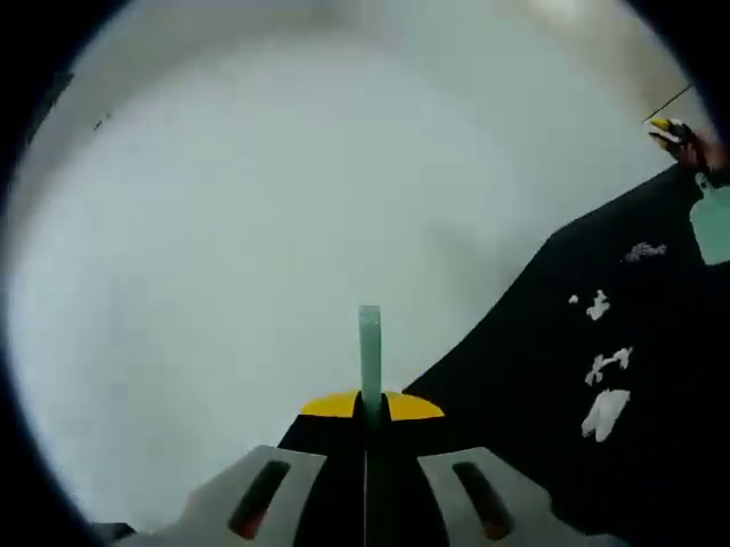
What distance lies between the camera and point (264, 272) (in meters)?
0.43

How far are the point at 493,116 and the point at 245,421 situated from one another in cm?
118.7

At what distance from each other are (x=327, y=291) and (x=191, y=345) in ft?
0.98

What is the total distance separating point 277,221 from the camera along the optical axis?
0.46 meters

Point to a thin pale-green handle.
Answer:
[370,349]

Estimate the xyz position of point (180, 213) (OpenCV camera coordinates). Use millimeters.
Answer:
(-428, -151, 397)

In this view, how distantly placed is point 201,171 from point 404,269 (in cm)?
54.2

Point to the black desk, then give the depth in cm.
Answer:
(536, 377), 22.3 cm

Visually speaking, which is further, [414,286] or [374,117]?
[374,117]

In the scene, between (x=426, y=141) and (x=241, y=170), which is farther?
(x=426, y=141)

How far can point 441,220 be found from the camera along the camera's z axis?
566 mm

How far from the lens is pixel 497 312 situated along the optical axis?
0.49 metres

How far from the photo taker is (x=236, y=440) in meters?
0.33

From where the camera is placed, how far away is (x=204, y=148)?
44.0 cm

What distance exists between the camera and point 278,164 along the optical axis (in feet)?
1.59

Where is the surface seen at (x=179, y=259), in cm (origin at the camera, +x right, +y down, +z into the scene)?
(-39.9, -4.5, 38.0)

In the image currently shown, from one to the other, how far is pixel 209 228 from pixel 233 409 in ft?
1.20

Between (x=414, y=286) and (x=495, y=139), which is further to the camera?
(x=495, y=139)

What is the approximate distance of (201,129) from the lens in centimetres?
44.7
